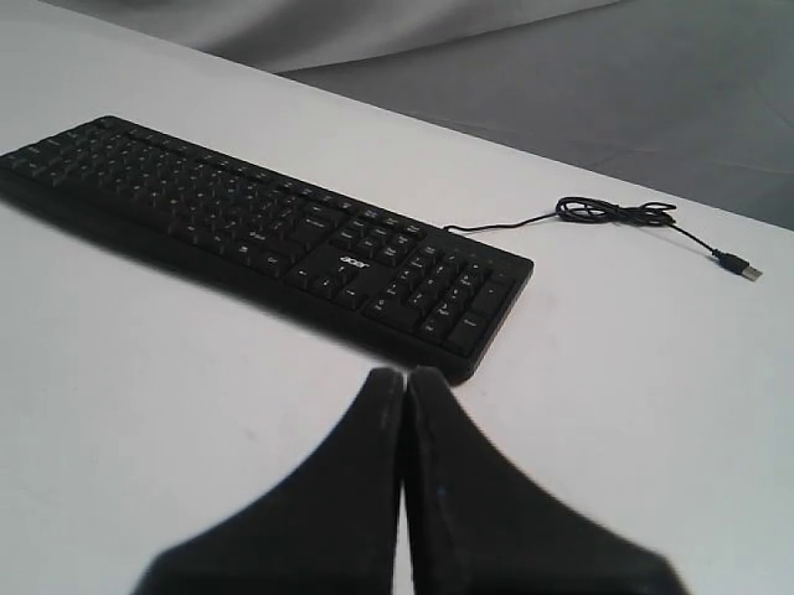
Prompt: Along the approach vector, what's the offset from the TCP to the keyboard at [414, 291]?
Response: About 277mm.

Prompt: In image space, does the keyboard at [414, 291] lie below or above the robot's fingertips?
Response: Above.

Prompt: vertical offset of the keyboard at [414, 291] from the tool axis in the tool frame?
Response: Down: 81mm.

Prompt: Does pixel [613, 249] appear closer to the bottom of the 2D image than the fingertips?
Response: No.

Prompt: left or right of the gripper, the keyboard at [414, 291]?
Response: Right.

